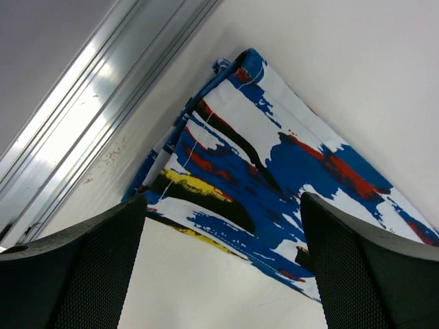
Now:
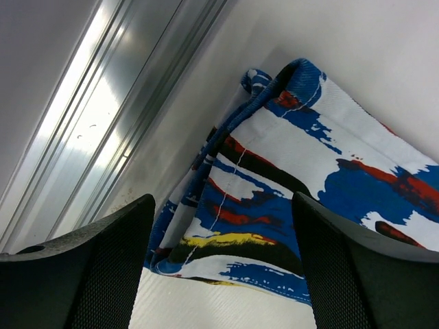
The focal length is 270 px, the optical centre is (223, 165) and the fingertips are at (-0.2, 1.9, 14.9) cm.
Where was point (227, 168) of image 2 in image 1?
[199, 123]
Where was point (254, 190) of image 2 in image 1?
[217, 143]
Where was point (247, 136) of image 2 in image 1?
[214, 101]
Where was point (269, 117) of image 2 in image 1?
[230, 88]
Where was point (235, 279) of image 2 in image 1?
[199, 227]
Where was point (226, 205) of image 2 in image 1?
[196, 150]
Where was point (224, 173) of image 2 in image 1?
[196, 125]
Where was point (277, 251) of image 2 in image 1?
[233, 209]
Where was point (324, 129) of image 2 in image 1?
[268, 104]
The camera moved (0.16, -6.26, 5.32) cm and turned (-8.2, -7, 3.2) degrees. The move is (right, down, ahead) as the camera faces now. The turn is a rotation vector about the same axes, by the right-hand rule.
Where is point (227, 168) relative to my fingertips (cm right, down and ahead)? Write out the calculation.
Match in image 1: (199, 123)
Lens distortion: small
Without the rotation = (199, 123) rotated by (8.2, 7, -3.2) degrees = (228, 83)
Parallax in y = 83 - 168 = -85 px
Pixels from centre = 83 - 165 = -82 px
Depth = (focal length * move down - pixels from centre * move ahead) / parallax = (270 * (-6.26) - (-82) * 5.32) / (-85) = (-1690.2 - (-436.24)) / (-85) = -1253.96 / (-85) = 14.8 cm
Right of the camera = (x - centre x) * depth / focal length = (227 - 223) * 14.8 / 270 = 0.2 cm
Down from the camera = (y - centre y) * depth / focal length = (168 - 165) * 14.8 / 270 = 0.2 cm
From the fingertips = (right, down, depth) - fingertips = (0.2, 0.2, 14.8) - (-0.2, 1.9, 14.9) = (0.4, -1.7, -0.1) cm
Between the fingers? maybe
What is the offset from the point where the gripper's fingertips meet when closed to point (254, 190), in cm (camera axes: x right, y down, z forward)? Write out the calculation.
Match in image 1: (217, 143)
Lens distortion: small
Without the rotation = (217, 143) rotated by (8.2, 7, -3.2) degrees = (248, 103)
Parallax in y = 103 - 190 = -87 px
Pixels from centre = 103 - 165 = -62 px
Depth = (focal length * move down - pixels from centre * move ahead) / parallax = (270 * (-6.26) - (-62) * 5.32) / (-87) = (-1690.2 - (-329.84)) / (-87) = -1360.36 / (-87) = 15.6 cm
Right of the camera = (x - centre x) * depth / focal length = (254 - 223) * 15.6 / 270 = 1.8 cm
Down from the camera = (y - centre y) * depth / focal length = (190 - 165) * 15.6 / 270 = 1.4 cm
From the fingertips = (right, down, depth) - fingertips = (1.8, 1.4, 15.6) - (-0.2, 1.9, 14.9) = (2.0, -0.5, 0.7) cm
Between the fingers? maybe
